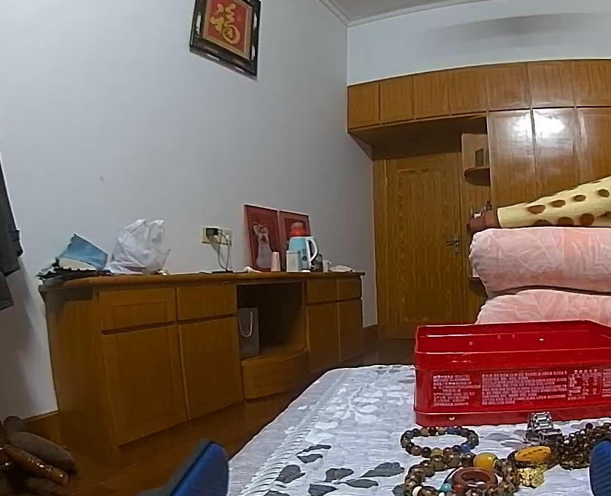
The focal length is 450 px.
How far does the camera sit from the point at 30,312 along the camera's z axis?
1628mm

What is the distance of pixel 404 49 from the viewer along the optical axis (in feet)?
13.037

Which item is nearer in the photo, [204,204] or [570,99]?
[204,204]

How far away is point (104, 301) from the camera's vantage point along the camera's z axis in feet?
4.892

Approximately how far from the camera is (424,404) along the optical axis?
1.209ft

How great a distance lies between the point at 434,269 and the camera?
415.4 centimetres

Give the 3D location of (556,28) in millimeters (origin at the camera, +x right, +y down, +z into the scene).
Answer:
(2087, -2089, 3230)

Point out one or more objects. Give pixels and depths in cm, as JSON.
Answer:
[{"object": "open red tin box", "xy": [536, 374], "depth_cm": 34.2}, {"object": "wooden desk", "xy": [192, 334], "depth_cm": 182.7}]

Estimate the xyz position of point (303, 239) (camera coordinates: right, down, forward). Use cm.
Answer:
(-1.4, -5.1, 275.6)

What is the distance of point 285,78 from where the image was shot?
334.8 centimetres

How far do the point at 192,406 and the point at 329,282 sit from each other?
51.92 inches

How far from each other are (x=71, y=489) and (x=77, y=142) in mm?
1440

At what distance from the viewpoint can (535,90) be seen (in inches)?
129.48

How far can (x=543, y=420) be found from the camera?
30.2cm

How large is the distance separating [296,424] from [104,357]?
130.1cm

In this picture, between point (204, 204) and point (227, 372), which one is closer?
point (227, 372)

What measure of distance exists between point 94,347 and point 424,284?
10.938ft
